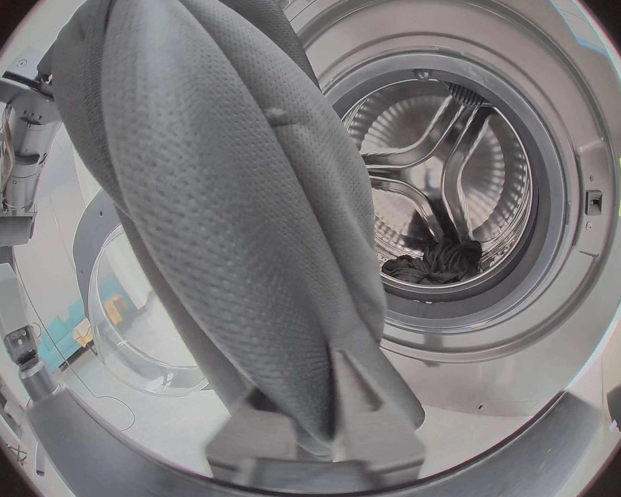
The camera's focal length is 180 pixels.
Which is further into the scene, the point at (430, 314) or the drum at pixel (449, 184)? drum at pixel (449, 184)
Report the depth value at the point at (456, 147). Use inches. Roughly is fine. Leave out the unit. 11
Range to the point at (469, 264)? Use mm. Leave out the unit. 306
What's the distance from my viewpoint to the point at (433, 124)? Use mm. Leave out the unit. 289
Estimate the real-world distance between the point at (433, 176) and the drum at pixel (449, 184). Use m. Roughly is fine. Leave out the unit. 0.04
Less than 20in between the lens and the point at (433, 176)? Yes.
